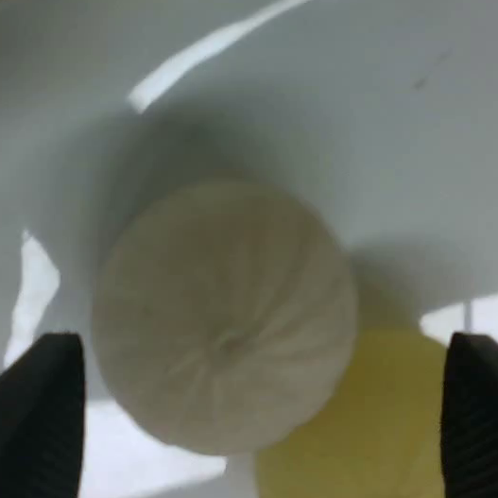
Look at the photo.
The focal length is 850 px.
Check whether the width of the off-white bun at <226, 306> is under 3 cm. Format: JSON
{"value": false}
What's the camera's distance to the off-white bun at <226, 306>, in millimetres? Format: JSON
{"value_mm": 148}
